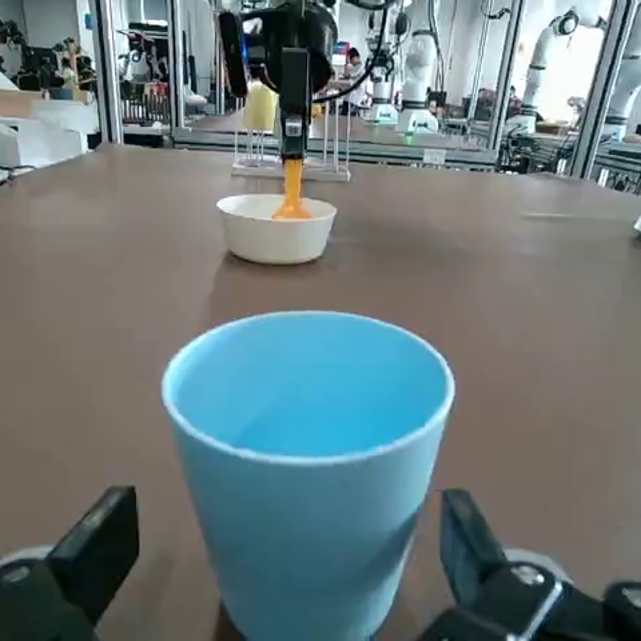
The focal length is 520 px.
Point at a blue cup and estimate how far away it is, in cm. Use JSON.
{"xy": [310, 414], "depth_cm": 17.3}
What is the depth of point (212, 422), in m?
0.15
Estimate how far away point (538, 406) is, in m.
0.29
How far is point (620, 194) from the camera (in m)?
1.10
